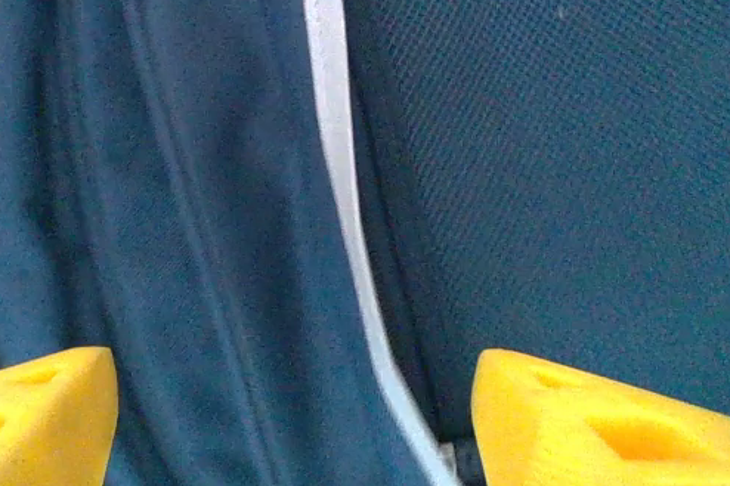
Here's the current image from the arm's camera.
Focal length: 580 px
**Would the gripper fingertips undershoot the bag near 303,130 given a forward move of 3 cm?**
yep

**Which vertical direction in the image takes the gripper away from the bag near 303,130, down or up?**
down

